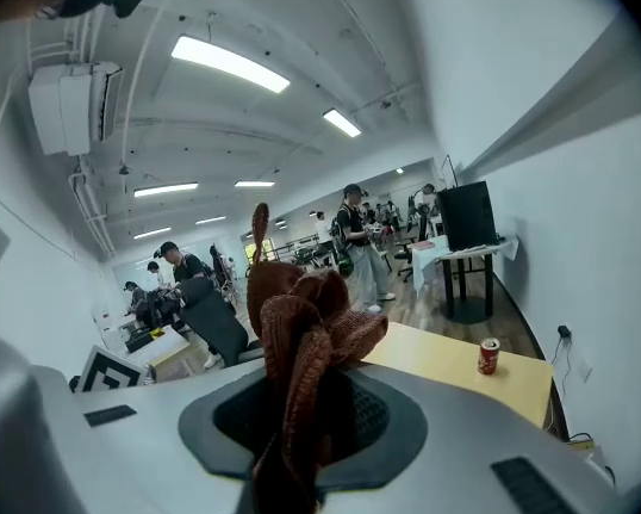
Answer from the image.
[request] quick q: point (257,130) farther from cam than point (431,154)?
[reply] No.
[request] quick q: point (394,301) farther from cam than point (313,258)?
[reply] No.
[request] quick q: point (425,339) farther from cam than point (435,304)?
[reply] No.
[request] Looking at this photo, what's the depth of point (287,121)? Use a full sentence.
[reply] Point (287,121) appears at a camera distance of 10.0 ft.
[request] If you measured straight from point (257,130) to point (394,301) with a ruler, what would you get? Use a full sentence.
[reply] Point (257,130) and point (394,301) are 12.7 ft apart.
